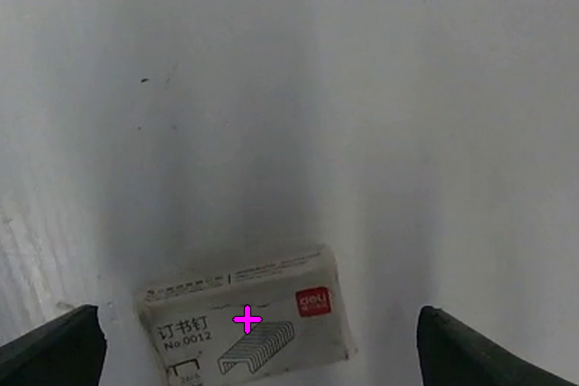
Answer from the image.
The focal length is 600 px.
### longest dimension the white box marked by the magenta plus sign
roughly 5.1 cm

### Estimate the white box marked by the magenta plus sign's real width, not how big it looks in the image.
roughly 3.3 cm

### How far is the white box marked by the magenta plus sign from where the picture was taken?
roughly 15.7 cm

